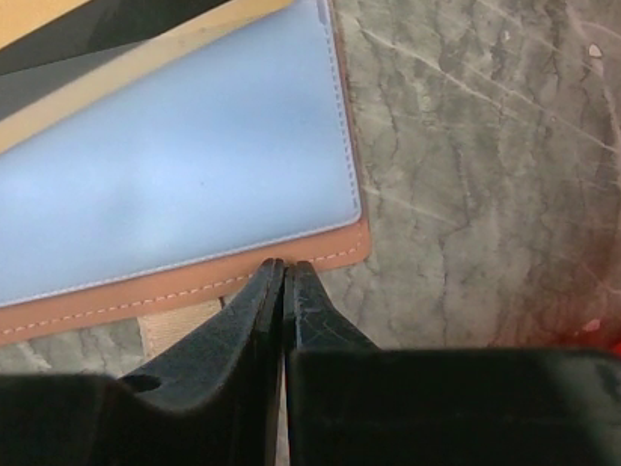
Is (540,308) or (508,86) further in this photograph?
(540,308)

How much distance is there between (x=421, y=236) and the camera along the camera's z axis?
15.9 centimetres

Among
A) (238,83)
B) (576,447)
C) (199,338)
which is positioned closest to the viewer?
(576,447)

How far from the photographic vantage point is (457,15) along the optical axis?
0.461 feet

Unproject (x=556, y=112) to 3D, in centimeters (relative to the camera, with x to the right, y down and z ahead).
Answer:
(6.4, -3.1, 15.3)

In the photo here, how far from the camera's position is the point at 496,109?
0.492 feet

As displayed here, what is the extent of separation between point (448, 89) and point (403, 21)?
20mm

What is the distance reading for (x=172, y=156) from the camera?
0.137 m

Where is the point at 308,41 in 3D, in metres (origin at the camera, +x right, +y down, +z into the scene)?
(-0.001, -0.044, 0.134)

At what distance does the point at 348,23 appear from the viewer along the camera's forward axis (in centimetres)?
13.7

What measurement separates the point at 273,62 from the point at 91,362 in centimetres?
9.1

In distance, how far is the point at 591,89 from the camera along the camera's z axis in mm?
152

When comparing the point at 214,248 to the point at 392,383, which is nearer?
the point at 392,383

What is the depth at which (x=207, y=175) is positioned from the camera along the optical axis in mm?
140

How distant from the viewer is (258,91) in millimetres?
135

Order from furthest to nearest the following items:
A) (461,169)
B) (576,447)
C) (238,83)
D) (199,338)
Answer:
(461,169) → (238,83) → (199,338) → (576,447)

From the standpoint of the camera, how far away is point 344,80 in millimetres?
141

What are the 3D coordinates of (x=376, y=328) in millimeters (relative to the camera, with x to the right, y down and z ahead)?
(18, 26, 166)

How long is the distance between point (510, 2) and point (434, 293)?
7.8cm

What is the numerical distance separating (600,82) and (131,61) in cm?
11.7

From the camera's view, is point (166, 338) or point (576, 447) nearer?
point (576, 447)

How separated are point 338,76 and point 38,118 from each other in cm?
6.9

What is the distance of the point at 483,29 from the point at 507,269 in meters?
0.065
